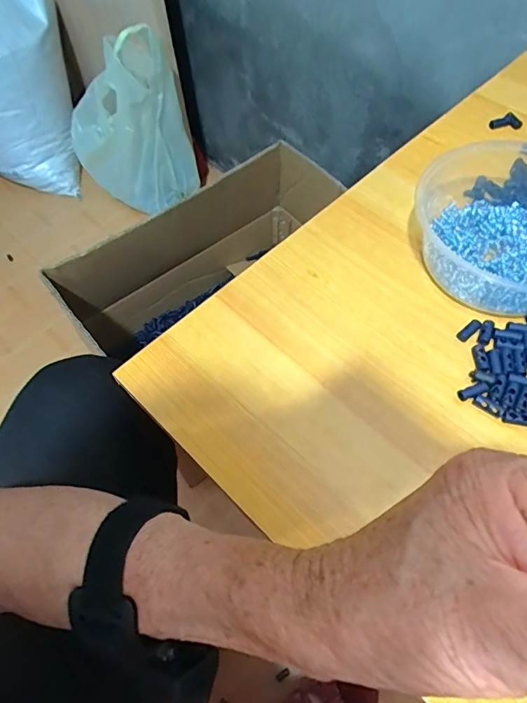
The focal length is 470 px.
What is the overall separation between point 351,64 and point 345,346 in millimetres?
588

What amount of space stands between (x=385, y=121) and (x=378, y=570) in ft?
2.432

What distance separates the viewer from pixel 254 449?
0.976 ft

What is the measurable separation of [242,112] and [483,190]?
0.720 m

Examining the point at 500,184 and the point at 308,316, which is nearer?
the point at 308,316

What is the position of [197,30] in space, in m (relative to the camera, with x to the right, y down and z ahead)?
(-0.130, -0.629, 0.918)

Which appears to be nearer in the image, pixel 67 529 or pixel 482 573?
pixel 482 573

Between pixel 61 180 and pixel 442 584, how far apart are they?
1222 mm

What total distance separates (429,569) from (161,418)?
20.3 cm

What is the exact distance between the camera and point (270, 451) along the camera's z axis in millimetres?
298

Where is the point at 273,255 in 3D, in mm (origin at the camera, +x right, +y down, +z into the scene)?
(8, -77, 377)

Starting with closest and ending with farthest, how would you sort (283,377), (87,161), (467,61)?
1. (283,377)
2. (467,61)
3. (87,161)

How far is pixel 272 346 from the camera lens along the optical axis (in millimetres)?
335

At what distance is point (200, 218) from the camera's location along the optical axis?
30.87 inches

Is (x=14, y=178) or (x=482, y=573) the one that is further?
(x=14, y=178)

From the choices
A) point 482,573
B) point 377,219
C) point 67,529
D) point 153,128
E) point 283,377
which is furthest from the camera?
point 153,128

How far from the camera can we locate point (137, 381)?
0.325 m

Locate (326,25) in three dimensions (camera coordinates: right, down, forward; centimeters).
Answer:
(9.6, -49.7, 71.3)

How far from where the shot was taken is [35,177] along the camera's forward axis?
3.642ft

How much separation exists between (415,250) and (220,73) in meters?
0.805

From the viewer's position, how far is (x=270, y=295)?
35.4cm

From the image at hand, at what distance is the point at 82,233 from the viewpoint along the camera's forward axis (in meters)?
1.140

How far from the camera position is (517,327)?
0.329 m
